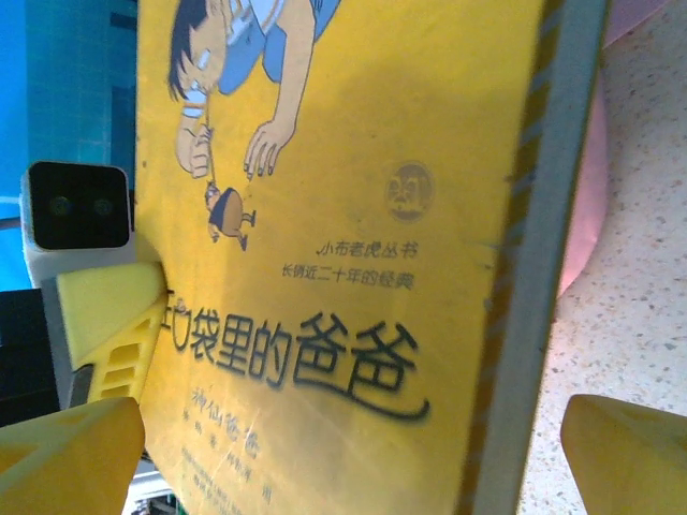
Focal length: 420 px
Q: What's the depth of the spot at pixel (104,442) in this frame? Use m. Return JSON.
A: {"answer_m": 0.081}
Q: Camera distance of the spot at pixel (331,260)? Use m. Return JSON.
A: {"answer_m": 0.076}
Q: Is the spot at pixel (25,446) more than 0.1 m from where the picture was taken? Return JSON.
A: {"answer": false}
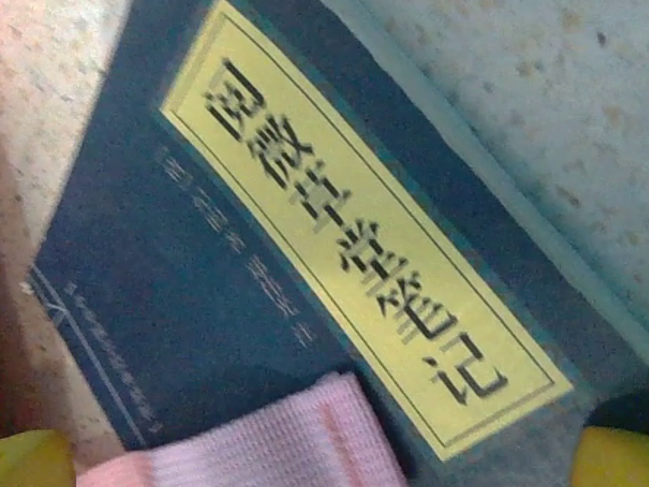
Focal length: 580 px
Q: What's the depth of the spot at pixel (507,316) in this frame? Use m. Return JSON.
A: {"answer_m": 0.095}
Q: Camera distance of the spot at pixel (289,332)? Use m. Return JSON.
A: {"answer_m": 0.120}
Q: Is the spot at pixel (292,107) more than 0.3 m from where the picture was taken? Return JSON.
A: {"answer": false}
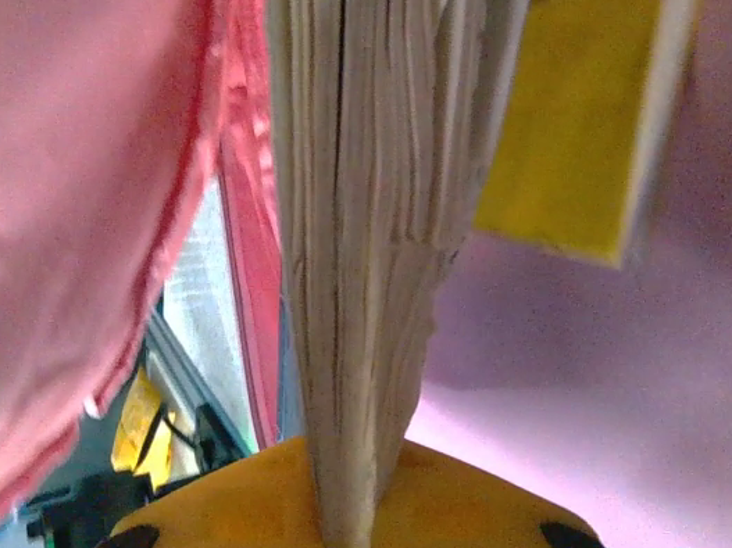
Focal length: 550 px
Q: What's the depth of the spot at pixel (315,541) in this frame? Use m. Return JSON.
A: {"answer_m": 0.061}
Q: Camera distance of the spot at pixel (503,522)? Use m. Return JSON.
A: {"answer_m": 0.065}
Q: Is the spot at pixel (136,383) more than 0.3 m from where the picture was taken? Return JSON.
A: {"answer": true}
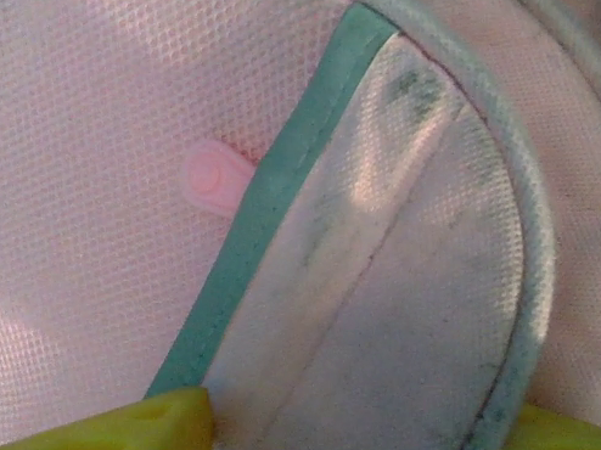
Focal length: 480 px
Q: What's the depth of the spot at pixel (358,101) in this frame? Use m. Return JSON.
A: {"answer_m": 0.077}
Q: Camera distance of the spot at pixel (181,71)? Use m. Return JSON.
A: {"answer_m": 0.089}
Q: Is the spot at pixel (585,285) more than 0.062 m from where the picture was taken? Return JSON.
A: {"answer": true}
